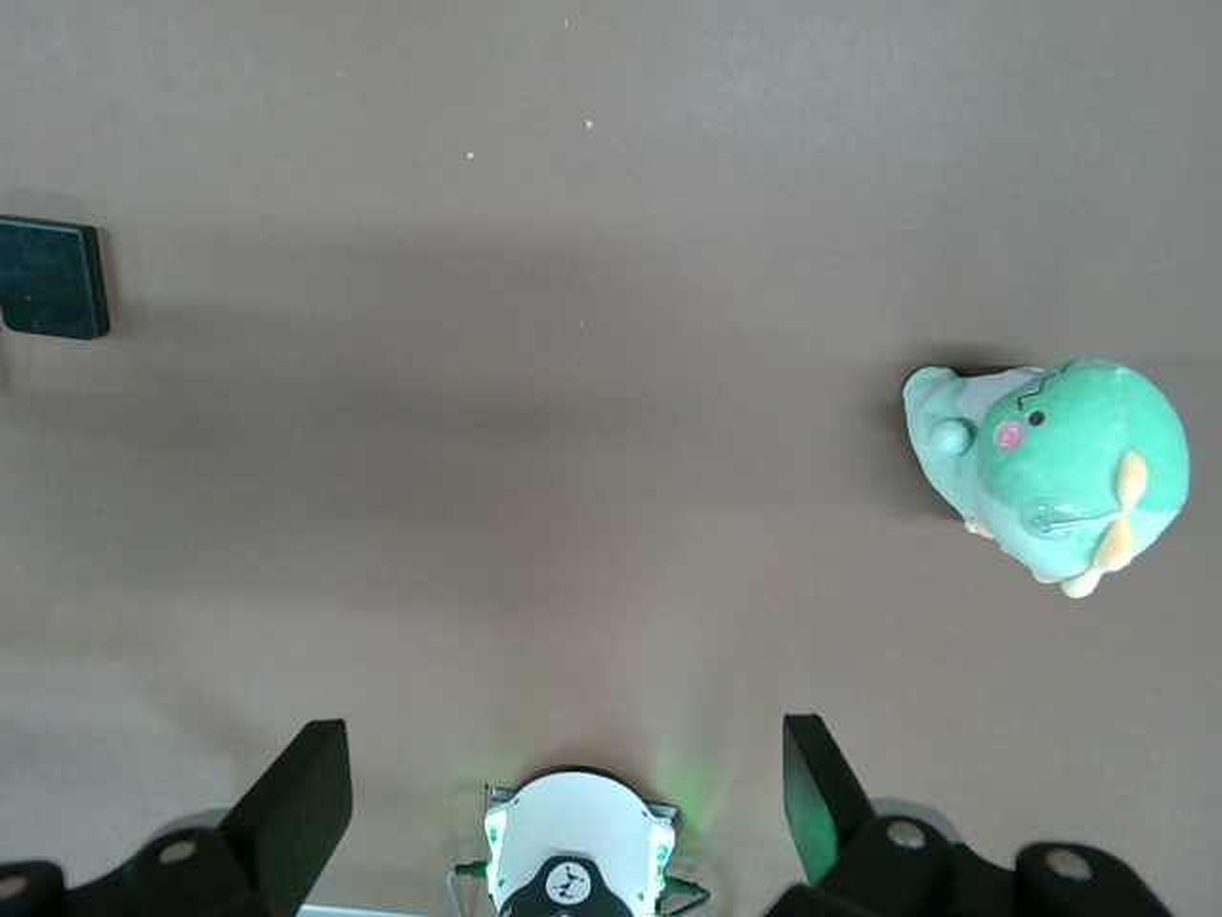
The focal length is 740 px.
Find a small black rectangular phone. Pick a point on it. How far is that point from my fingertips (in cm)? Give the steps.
Where the fingertips would meet: pixel (566, 730), depth ≈ 16.4 cm
Small black rectangular phone: pixel (50, 277), depth ≈ 53.7 cm
Ahead = object depth - fingertip depth = 53.7 - 16.4 = 37.3 cm
Right of the fingertips ≈ -40.4 cm
Down from the fingertips ≈ -19.4 cm
Distance = sqrt(ahead^2 + right^2 + down^2) = sqrt(37.3^2 + (-40.4)^2 + (-19.4)^2) = 58.3 cm
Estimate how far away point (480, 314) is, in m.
0.543
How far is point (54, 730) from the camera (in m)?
0.732
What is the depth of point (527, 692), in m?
0.676
